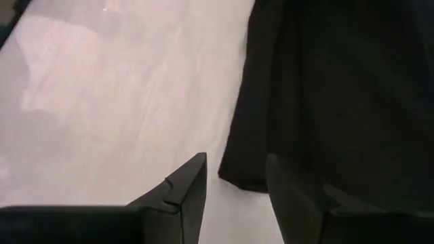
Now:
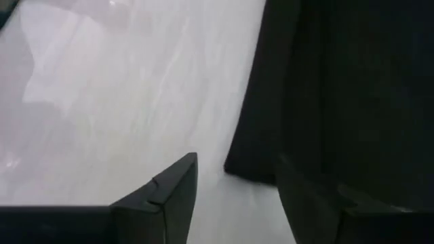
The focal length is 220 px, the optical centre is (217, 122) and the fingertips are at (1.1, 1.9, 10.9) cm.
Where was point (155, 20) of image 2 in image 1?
[147, 29]
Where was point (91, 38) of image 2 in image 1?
[87, 46]
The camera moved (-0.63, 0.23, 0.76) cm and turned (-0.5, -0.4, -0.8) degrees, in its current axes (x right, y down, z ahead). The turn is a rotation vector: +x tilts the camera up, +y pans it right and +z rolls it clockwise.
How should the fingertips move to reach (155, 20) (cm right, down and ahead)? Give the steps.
In image 1: (147, 29)
Lens distortion: small
With the camera's turn undone = (147, 29) rotated by (0.5, 0.4, 0.8) degrees = (150, 26)
Parallax in y = 26 − 20 = 6 px, too small to triangulate
Depth by eye ≈ 19.2 cm
Right of the camera = (x − centre x) × depth / focal length = (155 − 217) × 19.2 / 220 = -5.4 cm
Down from the camera = (y − centre y) × depth / focal length = (20 − 122) × 19.2 / 220 = -8.9 cm
Offset = (right, down, depth) − fingertips = (-5.4, -8.9, 19.2) − (1.1, 1.9, 10.9) = (-6.5, -10.8, 8.3) cm
Would closing now pinch that exact spot? no
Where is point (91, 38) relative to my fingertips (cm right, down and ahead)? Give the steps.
In image 1: (87, 46)
Lens distortion: small
With the camera's turn undone = (87, 46) rotated by (0.5, 0.4, 0.8) degrees = (90, 42)
Parallax in y = 42 − 38 = 4 px, too small to triangulate
Depth by eye ≈ 18.7 cm
Right of the camera ≈ -10.9 cm
Down from the camera ≈ -7.3 cm
Offset = (right, down, depth) − fingertips = (-10.9, -7.3, 18.7) − (1.1, 1.9, 10.9) = (-12.0, -9.2, 7.8) cm
Would closing now pinch that exact spot? no
